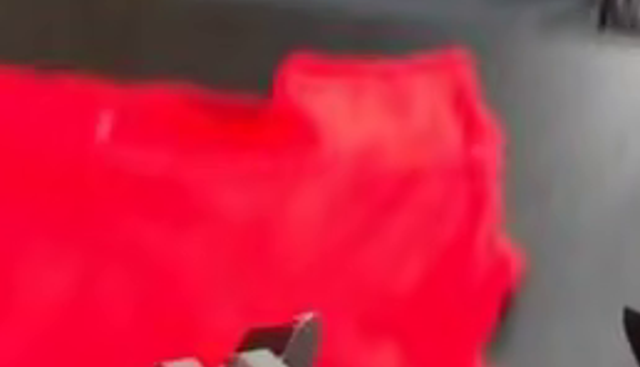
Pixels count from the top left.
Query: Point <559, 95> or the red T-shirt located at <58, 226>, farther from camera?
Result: Point <559, 95>.
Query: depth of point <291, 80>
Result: 555 mm.
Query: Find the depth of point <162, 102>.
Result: 544 mm.
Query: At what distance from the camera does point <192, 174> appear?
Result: 480 mm.
